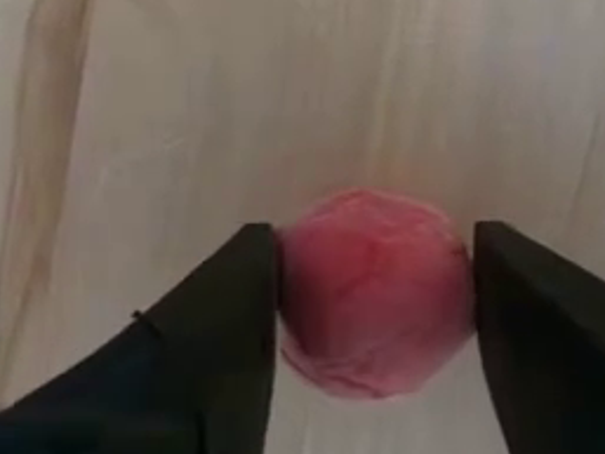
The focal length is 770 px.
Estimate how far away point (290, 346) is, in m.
0.105
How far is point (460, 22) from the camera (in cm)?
11.9
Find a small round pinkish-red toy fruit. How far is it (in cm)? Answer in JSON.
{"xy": [377, 283], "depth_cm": 10.1}
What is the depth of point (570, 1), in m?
0.118
